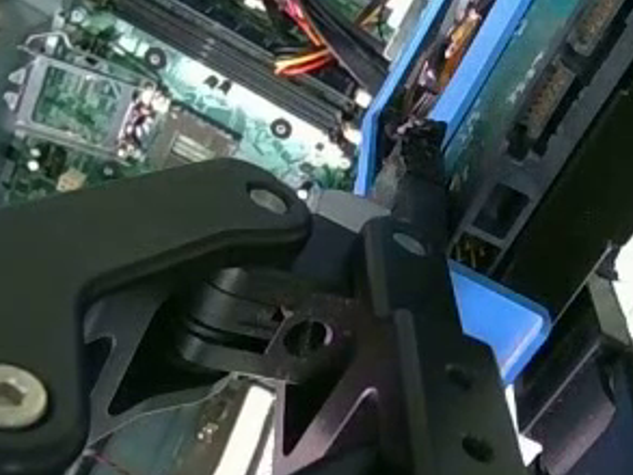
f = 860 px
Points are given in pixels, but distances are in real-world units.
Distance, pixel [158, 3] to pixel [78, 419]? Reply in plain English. roughly 41.4 centimetres
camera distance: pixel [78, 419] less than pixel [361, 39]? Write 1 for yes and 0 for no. 1
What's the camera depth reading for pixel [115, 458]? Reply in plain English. Roughly 45.4 centimetres from the viewpoint.
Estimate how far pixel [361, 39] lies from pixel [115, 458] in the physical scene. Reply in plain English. 24.7 centimetres
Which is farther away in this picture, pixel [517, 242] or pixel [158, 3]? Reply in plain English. Pixel [158, 3] sits farther back.
